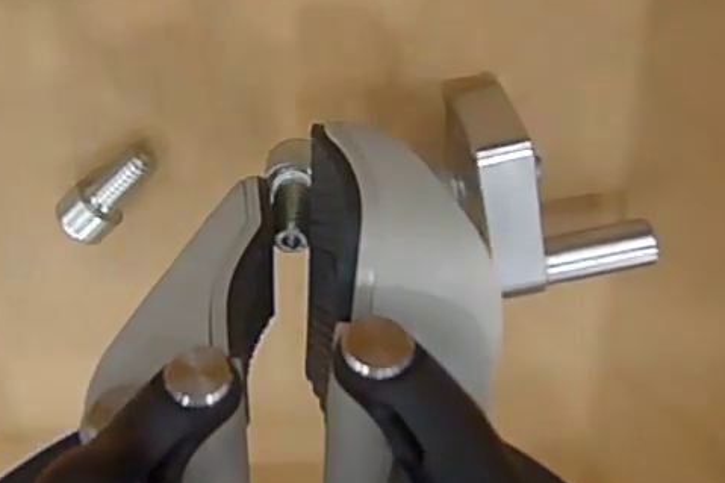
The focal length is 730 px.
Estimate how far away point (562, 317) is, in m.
0.172
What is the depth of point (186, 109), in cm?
14.8
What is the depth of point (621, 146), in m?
0.149
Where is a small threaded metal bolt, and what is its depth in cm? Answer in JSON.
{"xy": [88, 212], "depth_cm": 14.7}
